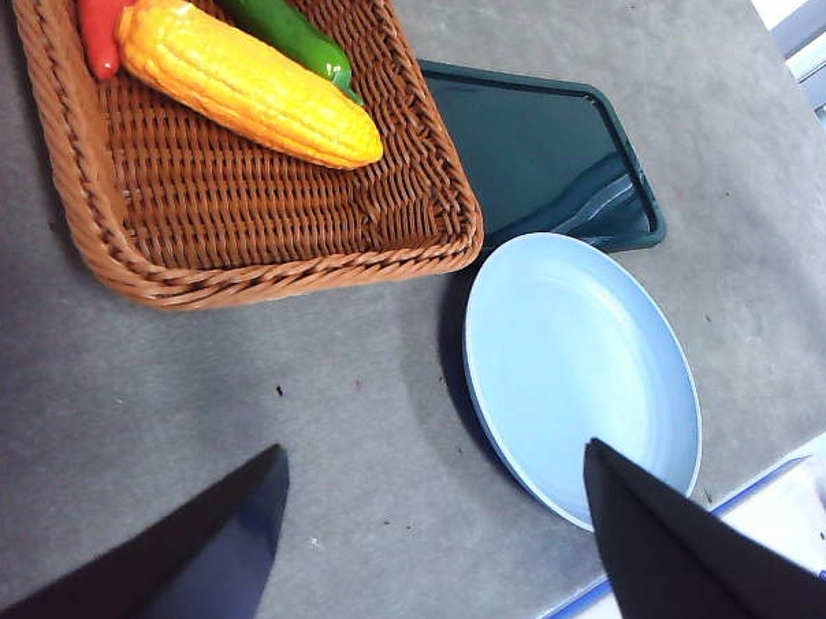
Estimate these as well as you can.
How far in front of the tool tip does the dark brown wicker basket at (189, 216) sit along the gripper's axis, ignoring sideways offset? Roughly 19.6 centimetres.
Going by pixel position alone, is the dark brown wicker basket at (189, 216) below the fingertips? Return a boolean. False.
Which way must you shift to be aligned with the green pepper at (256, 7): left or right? Left, as far as I can tell.
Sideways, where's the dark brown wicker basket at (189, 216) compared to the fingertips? About 12.3 centimetres to the left, I think.
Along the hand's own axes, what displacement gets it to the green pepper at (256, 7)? Move the gripper 10.4 centimetres to the left, 10.8 centimetres up and 28.6 centimetres forward.
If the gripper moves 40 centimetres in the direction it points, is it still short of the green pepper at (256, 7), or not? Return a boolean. False
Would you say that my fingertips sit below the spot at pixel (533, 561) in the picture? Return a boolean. False.
